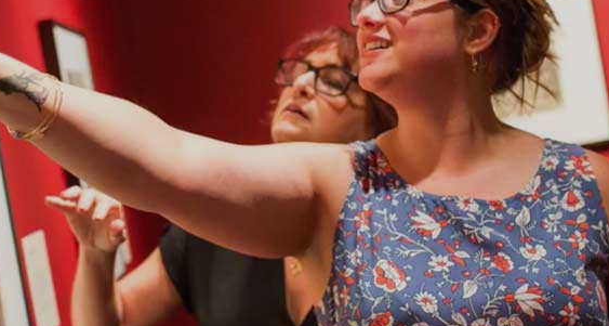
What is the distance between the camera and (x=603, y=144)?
183 inches

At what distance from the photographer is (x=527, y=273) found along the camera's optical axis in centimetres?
148

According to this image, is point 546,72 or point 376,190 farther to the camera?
point 546,72

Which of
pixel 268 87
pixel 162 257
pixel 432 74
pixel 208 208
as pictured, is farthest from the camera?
pixel 268 87

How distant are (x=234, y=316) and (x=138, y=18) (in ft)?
8.87

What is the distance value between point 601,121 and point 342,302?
343 cm

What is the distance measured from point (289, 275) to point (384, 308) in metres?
0.64

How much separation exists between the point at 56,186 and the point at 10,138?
46cm

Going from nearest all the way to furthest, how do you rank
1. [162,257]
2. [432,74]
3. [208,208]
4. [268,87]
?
[208,208] < [432,74] < [162,257] < [268,87]

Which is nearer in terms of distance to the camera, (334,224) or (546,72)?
(334,224)

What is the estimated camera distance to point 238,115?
178 inches

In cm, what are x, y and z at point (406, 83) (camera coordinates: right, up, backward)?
(17, 13, -160)

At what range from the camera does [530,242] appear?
1520 mm

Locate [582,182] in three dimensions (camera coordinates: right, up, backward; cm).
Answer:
(45, -3, -158)

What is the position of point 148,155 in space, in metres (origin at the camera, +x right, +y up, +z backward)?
(-0.21, 0.01, -1.24)

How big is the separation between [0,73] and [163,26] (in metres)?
3.46

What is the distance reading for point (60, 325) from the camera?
7.40ft

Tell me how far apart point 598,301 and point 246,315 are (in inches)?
33.2

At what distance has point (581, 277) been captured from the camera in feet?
4.91

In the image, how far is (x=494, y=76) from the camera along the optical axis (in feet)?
5.74

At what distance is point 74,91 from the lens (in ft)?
3.95

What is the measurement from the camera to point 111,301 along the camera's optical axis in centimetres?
202

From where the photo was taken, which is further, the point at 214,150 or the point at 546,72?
the point at 546,72
